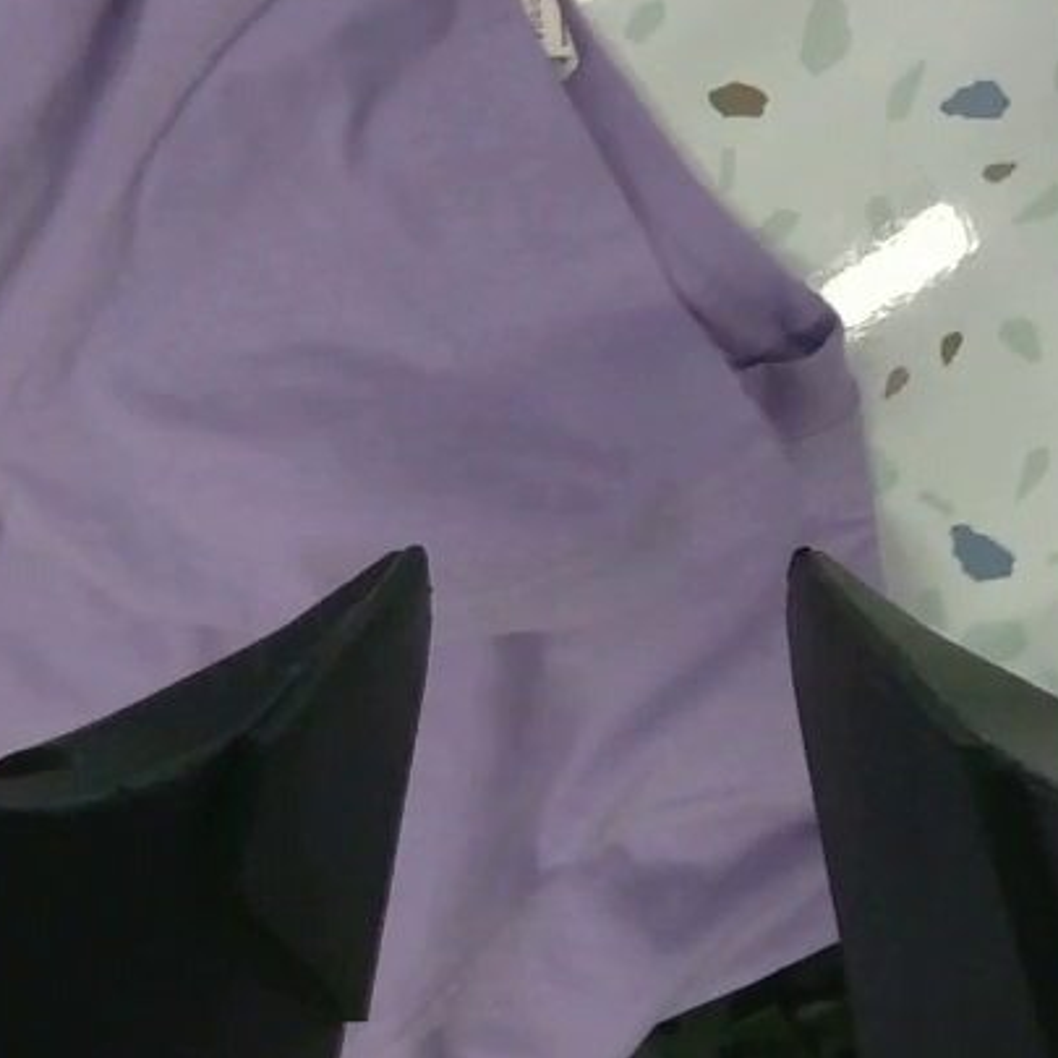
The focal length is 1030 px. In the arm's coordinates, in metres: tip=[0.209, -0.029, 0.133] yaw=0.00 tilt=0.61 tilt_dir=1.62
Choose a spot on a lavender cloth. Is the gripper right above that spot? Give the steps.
Lavender cloth: at (225, 283)
Going straight down, the gripper lands at: (625, 392)
Error right in the picture ≈ -0.104 m
Error up in the picture ≈ 0.028 m
Picture right, in the arm's axes = (cos(yaw), sin(yaw)) = (cos(0.00), sin(0.00)) = (1.000, 0.000)
Picture up, in the arm's axes = (-sin(yaw), cos(yaw)) = (0.000, 1.000)
Move = error right × picture right + error up × picture up = -0.104 × (1.000, 0.000) + 0.028 × (0.000, 1.000) = (-0.104, 0.028) m
New position = tip + move = (0.209, -0.029) + (-0.104, 0.028) = (0.105, -0.001) m
Distance to move = √((-0.104)² + 0.028²) = 0.108 m
Lined up (within 0.02 m)? 0.108 ≥ 0.02, so no
